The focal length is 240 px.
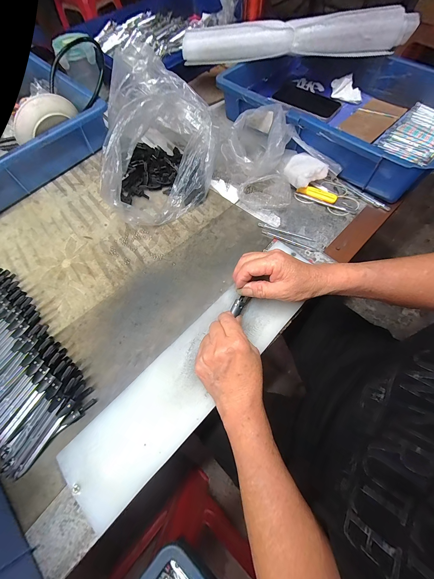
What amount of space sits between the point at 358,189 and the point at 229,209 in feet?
0.759

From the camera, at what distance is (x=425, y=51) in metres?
1.069

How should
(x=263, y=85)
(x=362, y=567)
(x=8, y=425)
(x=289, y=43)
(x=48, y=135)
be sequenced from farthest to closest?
(x=263, y=85) > (x=289, y=43) > (x=48, y=135) > (x=8, y=425) > (x=362, y=567)

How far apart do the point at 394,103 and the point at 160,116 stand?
19.60 inches

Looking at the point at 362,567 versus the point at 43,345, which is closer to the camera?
the point at 362,567

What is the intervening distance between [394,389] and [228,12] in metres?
0.812

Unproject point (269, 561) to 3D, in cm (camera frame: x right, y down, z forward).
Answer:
(4.4, 22.9, 20.1)

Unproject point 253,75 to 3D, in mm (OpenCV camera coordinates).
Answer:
(80, -477, 532)

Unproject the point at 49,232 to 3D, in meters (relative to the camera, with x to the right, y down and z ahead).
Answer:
(-0.289, -0.098, 0.412)

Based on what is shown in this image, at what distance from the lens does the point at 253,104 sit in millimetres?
443

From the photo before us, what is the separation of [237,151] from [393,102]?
40.3 centimetres

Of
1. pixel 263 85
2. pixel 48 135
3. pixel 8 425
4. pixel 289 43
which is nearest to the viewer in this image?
pixel 8 425

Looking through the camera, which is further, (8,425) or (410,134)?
(410,134)

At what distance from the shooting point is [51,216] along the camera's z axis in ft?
1.402

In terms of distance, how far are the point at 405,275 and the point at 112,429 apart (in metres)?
0.391

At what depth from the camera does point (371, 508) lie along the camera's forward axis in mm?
171

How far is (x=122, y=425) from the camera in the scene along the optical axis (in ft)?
0.911

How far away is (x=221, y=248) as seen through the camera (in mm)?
389

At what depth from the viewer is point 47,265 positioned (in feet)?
1.268

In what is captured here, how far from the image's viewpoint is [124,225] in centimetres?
41.5

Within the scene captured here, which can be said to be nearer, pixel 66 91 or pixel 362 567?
pixel 362 567

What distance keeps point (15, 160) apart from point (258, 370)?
1.643 feet

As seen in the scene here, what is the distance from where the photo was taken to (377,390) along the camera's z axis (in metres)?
0.232
